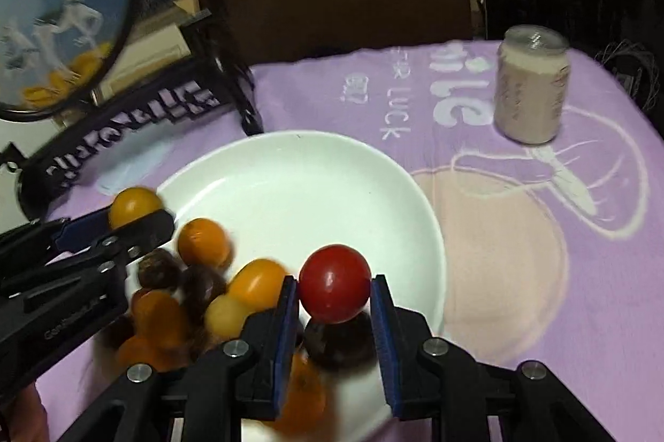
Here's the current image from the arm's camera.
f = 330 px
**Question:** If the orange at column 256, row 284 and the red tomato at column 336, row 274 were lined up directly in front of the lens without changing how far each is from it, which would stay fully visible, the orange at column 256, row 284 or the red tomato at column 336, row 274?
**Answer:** the red tomato

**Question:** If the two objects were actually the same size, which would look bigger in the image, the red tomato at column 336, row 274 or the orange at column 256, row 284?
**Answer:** the red tomato

